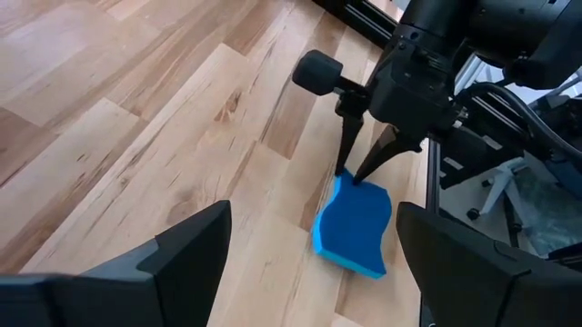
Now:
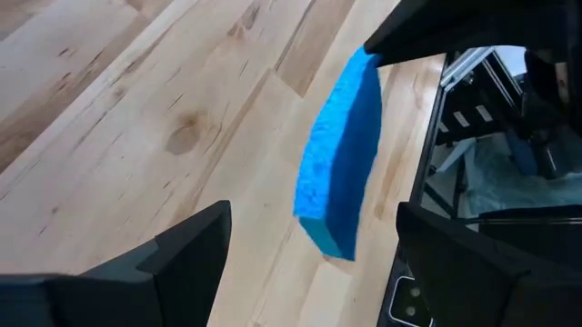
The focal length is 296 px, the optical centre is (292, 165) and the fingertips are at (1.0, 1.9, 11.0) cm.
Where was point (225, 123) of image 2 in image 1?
[219, 193]
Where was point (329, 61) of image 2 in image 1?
[312, 123]
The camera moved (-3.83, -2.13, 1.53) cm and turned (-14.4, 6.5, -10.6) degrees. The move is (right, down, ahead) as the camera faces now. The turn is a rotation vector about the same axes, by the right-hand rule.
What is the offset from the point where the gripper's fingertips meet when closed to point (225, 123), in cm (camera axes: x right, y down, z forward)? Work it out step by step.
Match in image 1: (219, 193)
Lens distortion: small
Without the rotation = (219, 193) rotated by (14.4, -6.5, 10.6) degrees = (184, 100)
Disparity in x = 184 - 225 = -41 px
Pixels from centre = 184 - 292 = -108 px
Depth = (focal length * move right - pixels from centre * move ahead) / disparity = (296 * (-3.83) - (-108) * 1.53) / (-41) = (-1133.68 - (-165.24)) / (-41) = -968.44 / (-41) = 23.6 cm
Right of the camera = (x - centre x) * depth / focal length = (225 - 292) * 23.6 / 296 = -5.3 cm
Down from the camera = (y - centre y) * depth / focal length = (123 - 165) * 23.6 / 296 = -3.3 cm
From the fingertips = (right, down, depth) - fingertips = (-5.3, -3.3, 23.6) - (1.0, 1.9, 11.0) = (-6.3, -5.2, 12.6) cm
Would closing now pinch that exact spot? no
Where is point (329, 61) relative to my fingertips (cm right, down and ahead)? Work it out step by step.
Match in image 1: (312, 123)
Lens distortion: small
Without the rotation = (312, 123) rotated by (14.4, -6.5, 10.6) degrees = (294, 45)
Disparity in x = 294 - 329 = -35 px
Pixels from centre = 294 - 292 = 2 px
Depth = (focal length * move right - pixels from centre * move ahead) / disparity = (296 * (-3.83) - 2 * 1.53) / (-35) = (-1133.68 - 3.06) / (-35) = -1136.74 / (-35) = 32.5 cm
Right of the camera ≈ 4.0 cm
Down from the camera ≈ -11.6 cm
From the fingertips = (right, down, depth) - fingertips = (4.0, -11.6, 32.5) - (1.0, 1.9, 11.0) = (3.0, -13.5, 21.5) cm
Would closing now pinch that exact spot? no
